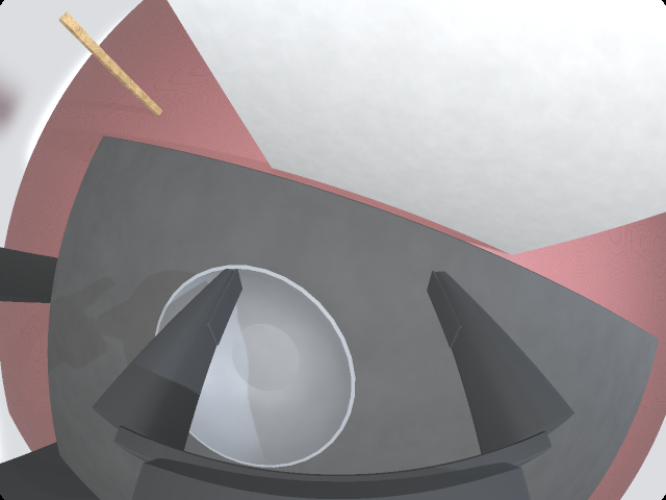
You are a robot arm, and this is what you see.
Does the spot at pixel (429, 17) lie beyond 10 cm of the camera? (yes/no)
Yes
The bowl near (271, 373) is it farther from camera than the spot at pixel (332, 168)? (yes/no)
No
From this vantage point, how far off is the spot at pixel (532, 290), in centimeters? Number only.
24.4
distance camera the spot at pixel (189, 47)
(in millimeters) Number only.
1437
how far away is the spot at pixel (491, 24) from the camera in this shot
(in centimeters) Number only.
21.6
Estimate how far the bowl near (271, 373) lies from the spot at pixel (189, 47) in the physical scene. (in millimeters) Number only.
2453
